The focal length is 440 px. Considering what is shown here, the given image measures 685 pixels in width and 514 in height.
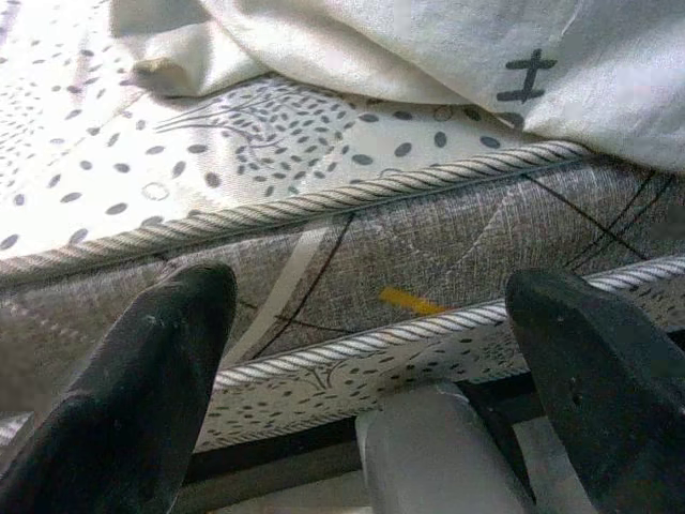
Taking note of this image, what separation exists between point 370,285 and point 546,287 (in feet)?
0.314

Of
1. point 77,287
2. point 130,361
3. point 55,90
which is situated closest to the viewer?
point 130,361

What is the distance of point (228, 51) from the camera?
0.652ft

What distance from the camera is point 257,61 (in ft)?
0.647

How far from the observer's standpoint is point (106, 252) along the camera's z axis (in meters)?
0.159

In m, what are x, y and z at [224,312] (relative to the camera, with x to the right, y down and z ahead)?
(-0.027, 0.012, 0.097)

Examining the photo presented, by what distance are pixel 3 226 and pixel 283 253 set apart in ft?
0.366

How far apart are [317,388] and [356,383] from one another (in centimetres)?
2.2

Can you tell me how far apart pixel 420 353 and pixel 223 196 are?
126 millimetres

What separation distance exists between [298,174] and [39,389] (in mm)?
140

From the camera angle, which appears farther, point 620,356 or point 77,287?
point 77,287

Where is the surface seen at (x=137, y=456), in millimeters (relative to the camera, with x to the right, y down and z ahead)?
(-29, 28, 60)

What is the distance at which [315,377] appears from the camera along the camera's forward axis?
0.222 metres

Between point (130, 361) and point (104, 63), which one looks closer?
point (130, 361)

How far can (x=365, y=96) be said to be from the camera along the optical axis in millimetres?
191

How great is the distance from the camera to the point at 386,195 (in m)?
0.160

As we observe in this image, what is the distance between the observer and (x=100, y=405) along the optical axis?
5.4 cm

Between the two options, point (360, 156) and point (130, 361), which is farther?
point (360, 156)

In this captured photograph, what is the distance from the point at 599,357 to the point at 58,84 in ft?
0.873

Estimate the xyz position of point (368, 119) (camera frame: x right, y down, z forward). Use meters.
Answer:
(0.009, -0.058, 0.185)

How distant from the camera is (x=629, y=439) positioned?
0.062 meters

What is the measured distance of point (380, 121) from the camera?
18.3cm

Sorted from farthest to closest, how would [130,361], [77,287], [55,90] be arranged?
[55,90] > [77,287] > [130,361]
